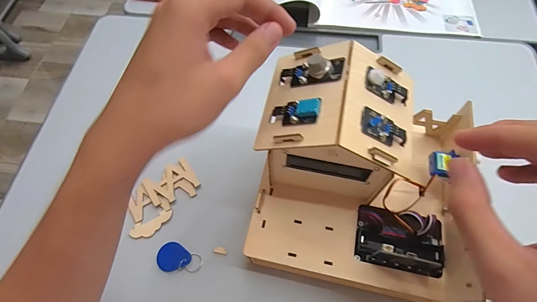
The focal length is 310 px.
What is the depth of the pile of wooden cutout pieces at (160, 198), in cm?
37.4
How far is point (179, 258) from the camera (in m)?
0.34
